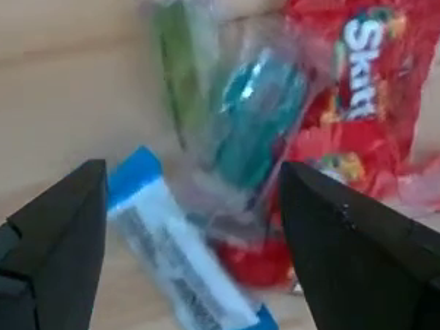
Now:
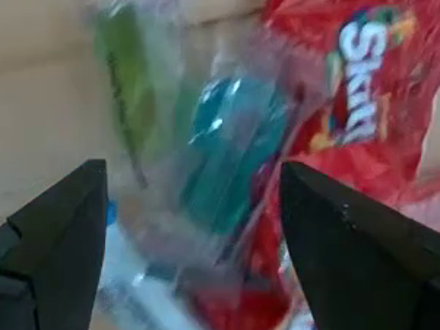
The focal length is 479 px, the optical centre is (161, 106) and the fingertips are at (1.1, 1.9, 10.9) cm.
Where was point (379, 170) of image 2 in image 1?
[379, 144]
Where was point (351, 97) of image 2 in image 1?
[354, 80]
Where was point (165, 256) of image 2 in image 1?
[199, 207]
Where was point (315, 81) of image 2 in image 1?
[324, 65]
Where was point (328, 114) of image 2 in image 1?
[335, 94]
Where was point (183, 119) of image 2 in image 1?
[217, 93]
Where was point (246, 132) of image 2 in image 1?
[268, 104]
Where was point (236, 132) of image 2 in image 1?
[260, 104]
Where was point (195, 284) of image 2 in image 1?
[225, 230]
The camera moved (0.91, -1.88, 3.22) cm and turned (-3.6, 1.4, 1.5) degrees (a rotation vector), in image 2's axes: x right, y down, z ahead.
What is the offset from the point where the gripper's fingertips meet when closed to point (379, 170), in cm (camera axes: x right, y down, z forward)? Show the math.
Match in image 1: (379, 144)
Lens distortion: small
Corrected for the turn = (379, 144) rotated by (3.6, -1.4, -1.5) degrees = (365, 108)
Shift in y = 108 - 170 = -62 px
Pixels from centre = 108 - 106 = 2 px
Depth = (focal length × move down - pixels from centre × move ahead) / shift = (479 × (-1.88) - 2 × 3.22) / (-62) = (-900.52 - 6.44) / (-62) = -906.96 / (-62) = 14.6 cm
Right of the camera = (x - centre x) × depth / focal length = (379 - 161) × 14.6 / 479 = 6.6 cm
Down from the camera = (y - centre y) × depth / focal length = (170 - 106) × 14.6 / 479 = 2.0 cm
From the fingertips = (right, down, depth) - fingertips = (6.6, 2.0, 14.6) - (1.1, 1.9, 10.9) = (5.5, 0.1, 3.7) cm
Between the fingers? no
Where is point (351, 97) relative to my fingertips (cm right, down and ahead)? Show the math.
Match in image 1: (354, 80)
Lens distortion: small
Corrected for the turn = (354, 80) rotated by (3.6, -1.4, -1.5) degrees = (340, 45)
Shift in y = 45 - 97 = -52 px
Pixels from centre = 45 - 106 = -61 px
Depth = (focal length × move down - pixels from centre × move ahead) / shift = (479 × (-1.88) - (-61) × 3.22) / (-52) = (-900.52 - (-196.42)) / (-52) = -704.1 / (-52) = 13.5 cm
Right of the camera = (x - centre x) × depth / focal length = (351 - 161) × 13.5 / 479 = 5.4 cm
Down from the camera = (y - centre y) × depth / focal length = (97 - 106) × 13.5 / 479 = -0.3 cm
From the fingertips = (right, down, depth) - fingertips = (5.4, -0.3, 13.5) - (1.1, 1.9, 10.9) = (4.3, -2.2, 2.6) cm
Between the fingers? no
